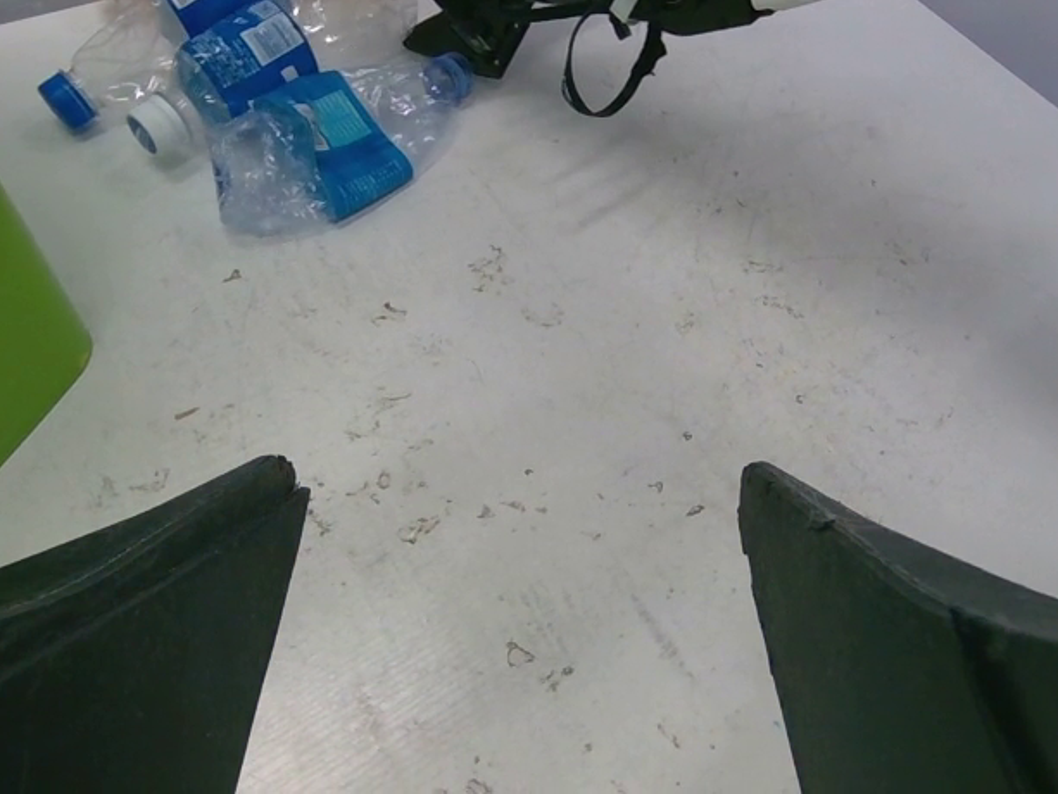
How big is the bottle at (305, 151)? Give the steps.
True size ≈ 16.0 cm
Endpoints: (215, 167), (450, 128)
Size in the image = √((450 - 215)² + (167 - 128)²) = 238 px
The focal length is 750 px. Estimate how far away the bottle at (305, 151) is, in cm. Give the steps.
Distance = focal length · true size / size in the image = 750 · 16.0 / 238 = 50.4 cm
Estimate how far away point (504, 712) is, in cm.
34.4
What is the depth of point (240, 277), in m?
0.442
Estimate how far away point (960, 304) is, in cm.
50.2
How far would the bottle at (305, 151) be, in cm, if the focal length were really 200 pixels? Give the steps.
Distance = focal length · true size / size in the image = 200 · 16.0 / 238 = 13.4 cm
